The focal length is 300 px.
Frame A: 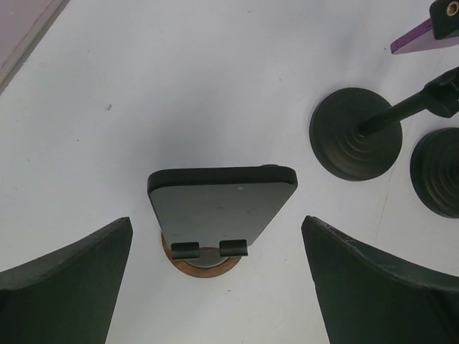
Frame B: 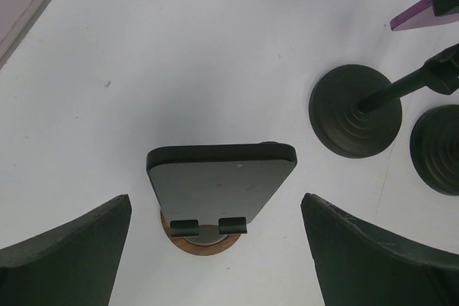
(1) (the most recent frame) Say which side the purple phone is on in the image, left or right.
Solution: right
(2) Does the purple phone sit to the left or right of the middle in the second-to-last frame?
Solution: right
